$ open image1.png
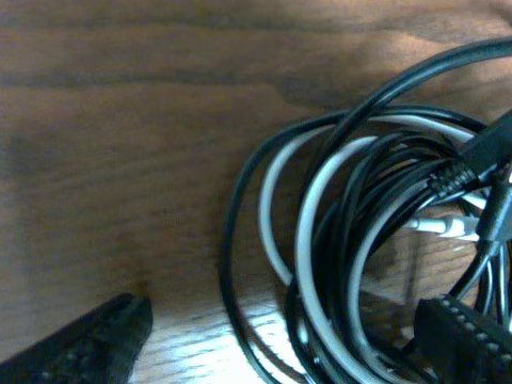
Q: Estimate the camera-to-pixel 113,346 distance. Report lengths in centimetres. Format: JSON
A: {"value_cm": 8.5}
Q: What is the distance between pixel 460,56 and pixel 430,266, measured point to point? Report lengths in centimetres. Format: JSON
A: {"value_cm": 6.4}
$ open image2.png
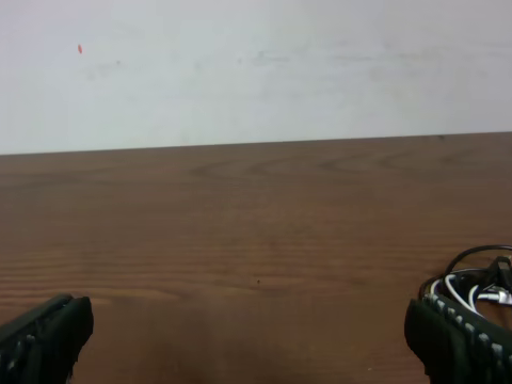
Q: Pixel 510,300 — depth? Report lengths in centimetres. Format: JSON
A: {"value_cm": 29.5}
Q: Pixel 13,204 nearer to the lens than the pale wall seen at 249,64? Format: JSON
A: {"value": true}
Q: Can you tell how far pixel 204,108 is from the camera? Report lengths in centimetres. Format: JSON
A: {"value_cm": 59.0}
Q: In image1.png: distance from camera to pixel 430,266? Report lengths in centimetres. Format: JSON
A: {"value_cm": 10.9}
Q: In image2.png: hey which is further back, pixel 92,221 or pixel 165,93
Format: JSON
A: {"value": "pixel 165,93"}
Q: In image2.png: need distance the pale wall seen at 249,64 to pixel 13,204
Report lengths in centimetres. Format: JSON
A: {"value_cm": 39.9}
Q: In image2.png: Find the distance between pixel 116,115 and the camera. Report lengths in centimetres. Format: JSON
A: {"value_cm": 58.1}
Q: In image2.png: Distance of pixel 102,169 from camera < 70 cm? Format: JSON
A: {"value": true}
